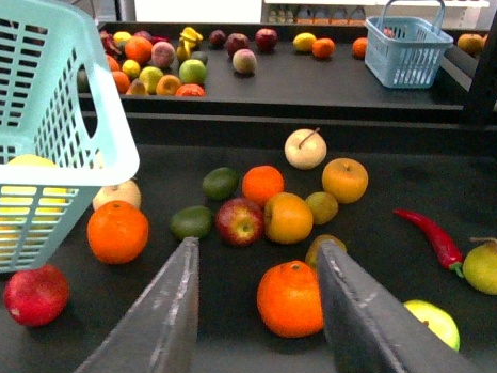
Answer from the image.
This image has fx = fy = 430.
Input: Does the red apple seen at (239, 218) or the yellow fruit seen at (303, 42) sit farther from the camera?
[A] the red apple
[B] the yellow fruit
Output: B
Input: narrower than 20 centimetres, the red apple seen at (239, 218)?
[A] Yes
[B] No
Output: A
